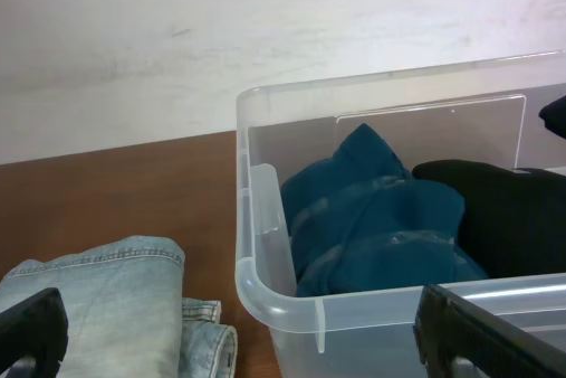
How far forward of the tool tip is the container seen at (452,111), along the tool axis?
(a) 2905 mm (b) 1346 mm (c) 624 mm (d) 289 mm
d
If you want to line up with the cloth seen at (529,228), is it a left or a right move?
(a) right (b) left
a
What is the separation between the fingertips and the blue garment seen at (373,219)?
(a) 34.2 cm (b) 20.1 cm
b
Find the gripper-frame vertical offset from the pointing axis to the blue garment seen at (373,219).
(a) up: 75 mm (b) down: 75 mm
b
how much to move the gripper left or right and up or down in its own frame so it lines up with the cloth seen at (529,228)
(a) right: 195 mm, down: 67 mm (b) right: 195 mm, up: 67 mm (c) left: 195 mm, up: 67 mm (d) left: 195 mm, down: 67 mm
a
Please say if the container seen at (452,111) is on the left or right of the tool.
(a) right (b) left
a
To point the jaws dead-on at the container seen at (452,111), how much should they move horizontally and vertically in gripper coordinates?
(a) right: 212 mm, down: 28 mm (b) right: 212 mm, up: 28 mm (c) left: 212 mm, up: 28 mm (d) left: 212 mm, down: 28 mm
a
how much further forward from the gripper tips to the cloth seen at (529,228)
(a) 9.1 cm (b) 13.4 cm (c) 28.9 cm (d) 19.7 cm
b
